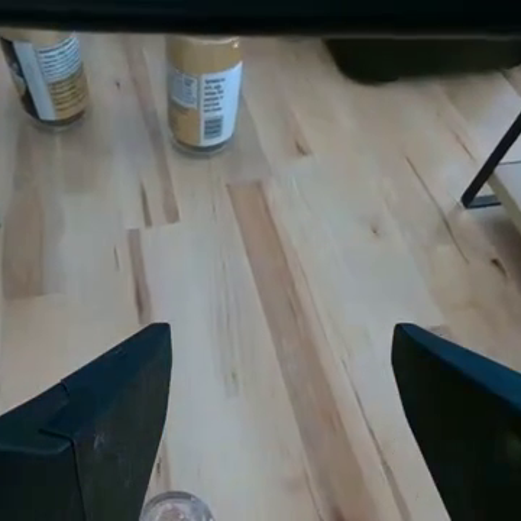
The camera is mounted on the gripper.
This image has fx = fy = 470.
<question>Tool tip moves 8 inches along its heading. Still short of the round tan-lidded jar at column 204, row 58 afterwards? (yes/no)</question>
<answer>Yes</answer>
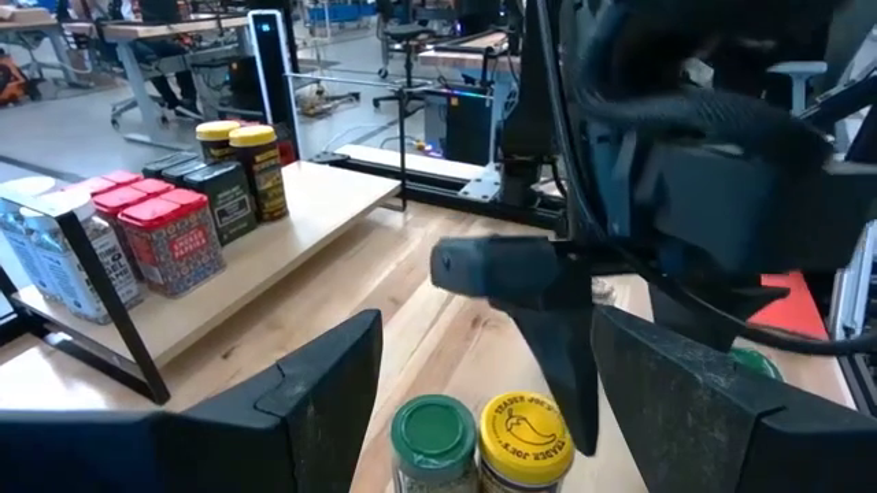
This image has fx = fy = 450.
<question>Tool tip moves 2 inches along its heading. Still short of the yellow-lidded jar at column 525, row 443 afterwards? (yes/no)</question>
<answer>Yes</answer>
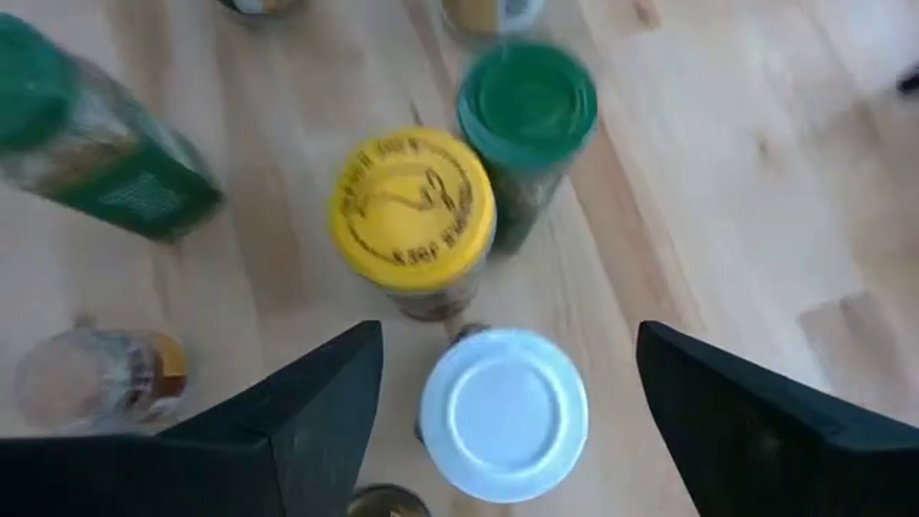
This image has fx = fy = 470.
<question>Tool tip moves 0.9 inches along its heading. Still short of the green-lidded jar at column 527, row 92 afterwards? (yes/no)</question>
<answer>Yes</answer>
